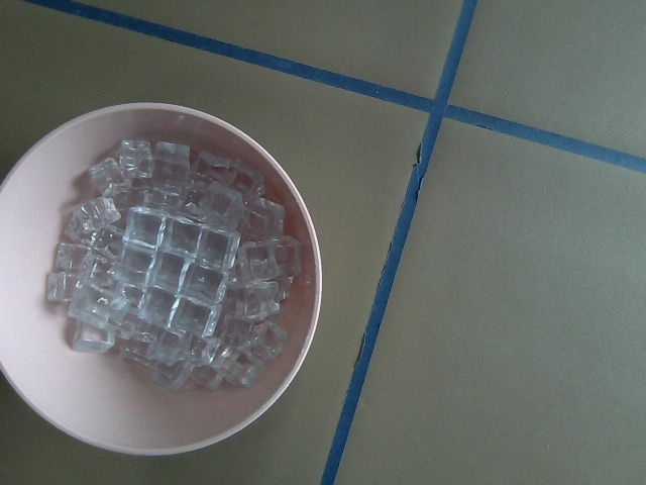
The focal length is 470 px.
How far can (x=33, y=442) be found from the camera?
367 mm

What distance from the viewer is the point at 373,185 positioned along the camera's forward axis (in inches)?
13.90

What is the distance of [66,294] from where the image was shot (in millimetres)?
315

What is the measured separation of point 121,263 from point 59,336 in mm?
66

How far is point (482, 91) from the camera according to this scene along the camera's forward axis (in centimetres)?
34.8

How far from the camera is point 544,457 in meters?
0.353

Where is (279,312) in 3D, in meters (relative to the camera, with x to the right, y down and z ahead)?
(-0.031, 0.049, 0.316)

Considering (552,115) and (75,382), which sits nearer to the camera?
(75,382)

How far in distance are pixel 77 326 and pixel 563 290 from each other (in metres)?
0.350

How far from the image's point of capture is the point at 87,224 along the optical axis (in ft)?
1.034

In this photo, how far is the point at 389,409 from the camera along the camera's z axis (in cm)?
35.6

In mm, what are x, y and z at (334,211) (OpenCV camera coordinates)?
(8, -22, 355)

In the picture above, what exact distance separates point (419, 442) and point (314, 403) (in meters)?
0.085

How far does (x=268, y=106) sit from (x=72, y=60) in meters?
0.158

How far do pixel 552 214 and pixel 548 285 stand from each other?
0.174 ft

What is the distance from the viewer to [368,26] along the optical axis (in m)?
0.351

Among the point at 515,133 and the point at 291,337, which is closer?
the point at 291,337

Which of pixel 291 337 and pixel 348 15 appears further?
pixel 348 15

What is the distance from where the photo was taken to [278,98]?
355 millimetres

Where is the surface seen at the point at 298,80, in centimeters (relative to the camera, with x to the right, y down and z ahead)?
(-2.0, -12.2, 35.4)

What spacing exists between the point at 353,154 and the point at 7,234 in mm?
235
